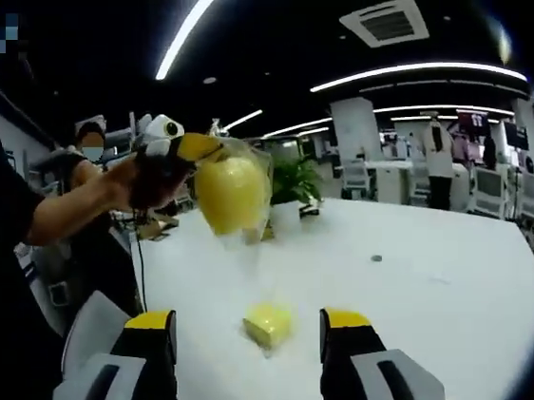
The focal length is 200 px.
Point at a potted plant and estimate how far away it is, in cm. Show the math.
Location: (296, 180)
Edge pixels: (295, 159), (295, 225)
Span in pixels = 225 - 159 = 66 px
Real span ≈ 28.0 cm
Distance = focal length × real span / span in pixels = 200 × 28.0 / 66 = 84.8 cm
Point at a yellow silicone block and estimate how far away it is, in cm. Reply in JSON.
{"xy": [267, 322], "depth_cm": 33.9}
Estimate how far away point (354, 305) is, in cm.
36.4
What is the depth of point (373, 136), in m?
4.262
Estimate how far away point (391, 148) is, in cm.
397.9
